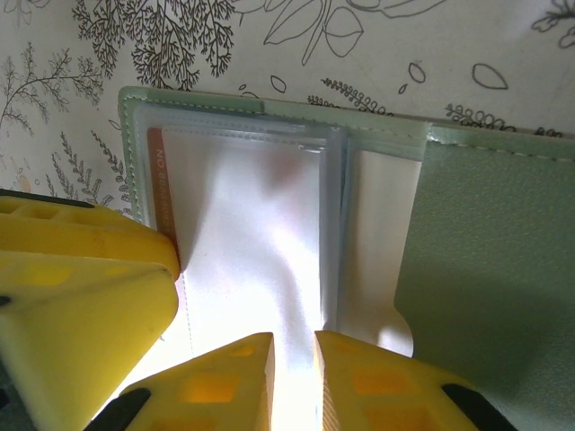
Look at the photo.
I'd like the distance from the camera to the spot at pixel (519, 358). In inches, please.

about 2.8 inches

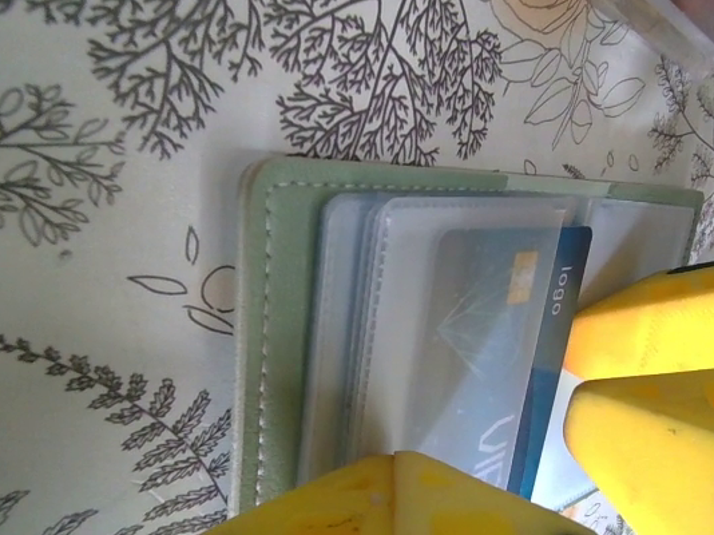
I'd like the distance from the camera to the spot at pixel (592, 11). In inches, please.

about 4.5 inches

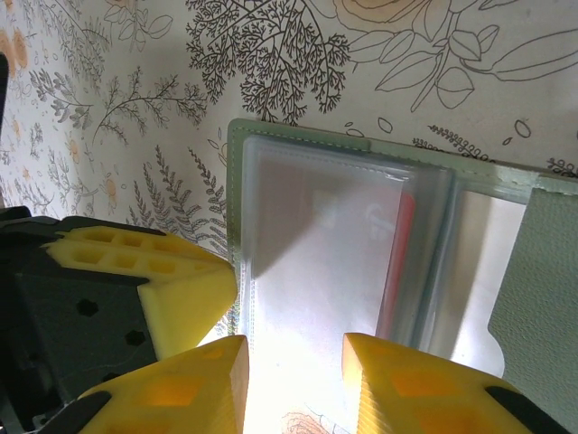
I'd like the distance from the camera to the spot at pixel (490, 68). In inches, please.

about 3.3 inches

